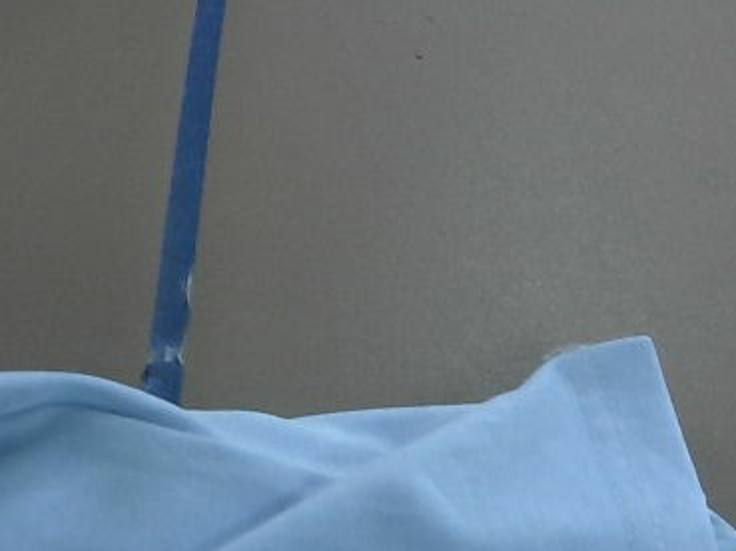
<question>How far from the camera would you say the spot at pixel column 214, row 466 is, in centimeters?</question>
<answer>22.5 cm.</answer>
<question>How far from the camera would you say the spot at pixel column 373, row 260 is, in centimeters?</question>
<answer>27.5 cm.</answer>
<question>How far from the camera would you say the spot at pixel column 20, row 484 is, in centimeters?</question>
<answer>21.5 cm.</answer>
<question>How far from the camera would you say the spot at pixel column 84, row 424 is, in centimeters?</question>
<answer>22.5 cm.</answer>
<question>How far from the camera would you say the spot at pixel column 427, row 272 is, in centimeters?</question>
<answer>27.3 cm.</answer>
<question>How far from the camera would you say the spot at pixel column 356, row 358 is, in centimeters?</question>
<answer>25.4 cm.</answer>
